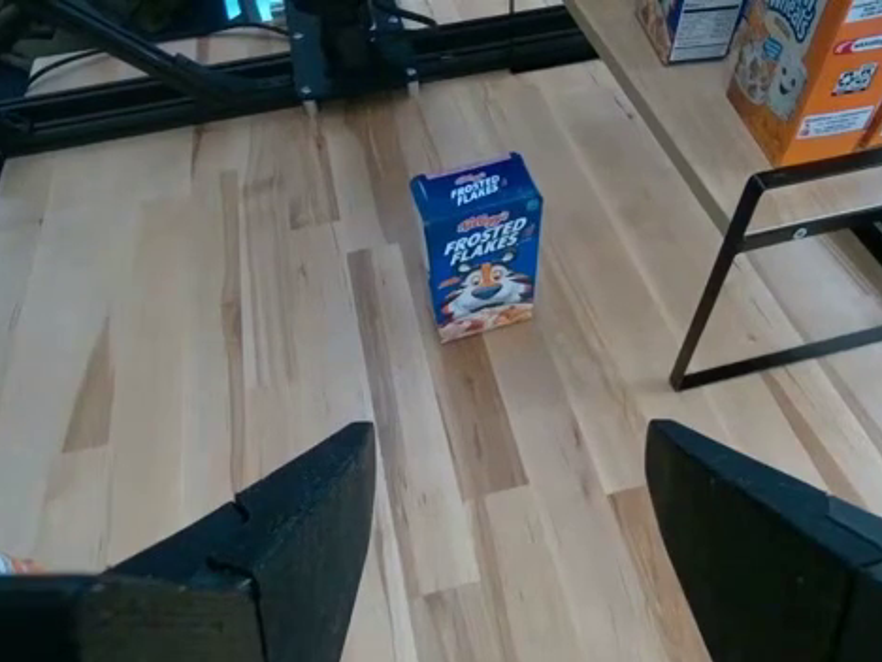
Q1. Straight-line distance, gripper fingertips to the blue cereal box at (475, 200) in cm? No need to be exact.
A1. 27

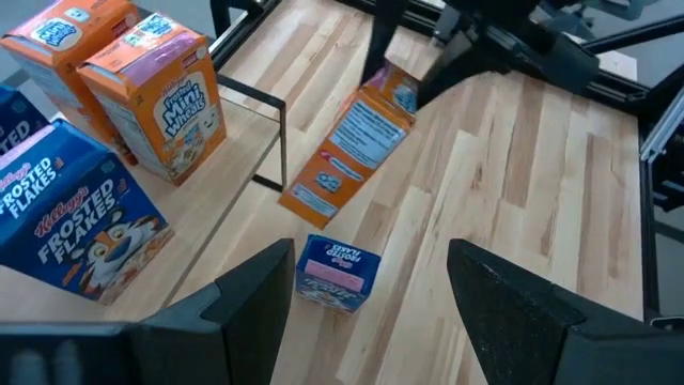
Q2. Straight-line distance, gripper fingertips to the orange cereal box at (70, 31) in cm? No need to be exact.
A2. 25

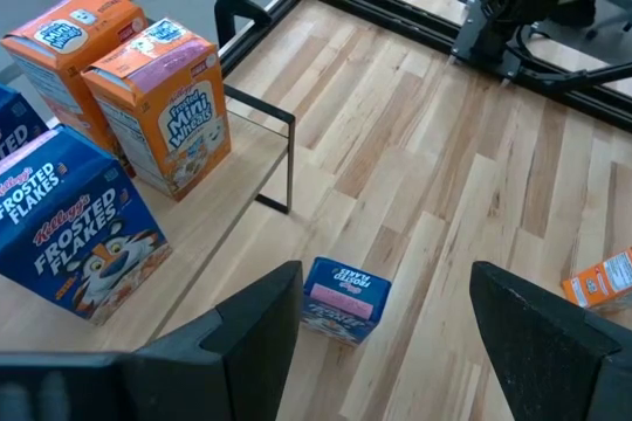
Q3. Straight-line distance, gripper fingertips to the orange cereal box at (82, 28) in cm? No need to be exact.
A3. 25

